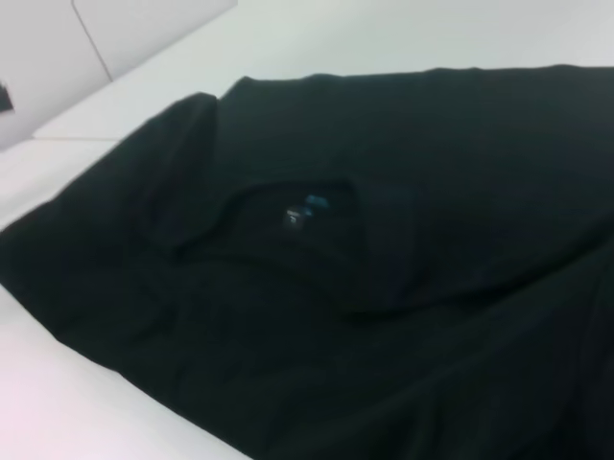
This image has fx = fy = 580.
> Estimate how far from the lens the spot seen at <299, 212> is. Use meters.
0.416m
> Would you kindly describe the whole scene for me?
A large piece of dark fabric, possibly a garment, is spread with folds and creases over a plain white surface. Near its middle is a small spot with pale and blue parts. The background is pale, with a thin dark line at the upper left.
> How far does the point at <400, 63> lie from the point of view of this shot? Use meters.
0.608m
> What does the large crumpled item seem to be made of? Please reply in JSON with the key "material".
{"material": "fabric"}
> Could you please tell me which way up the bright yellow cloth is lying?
The cloth is dark, nearly black, not yellow.
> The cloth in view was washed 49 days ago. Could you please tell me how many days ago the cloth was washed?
The cloth was washed 49 days ago.
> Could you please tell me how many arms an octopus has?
An octopus has eight arms.
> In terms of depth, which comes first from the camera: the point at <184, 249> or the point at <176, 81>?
the point at <184, 249>
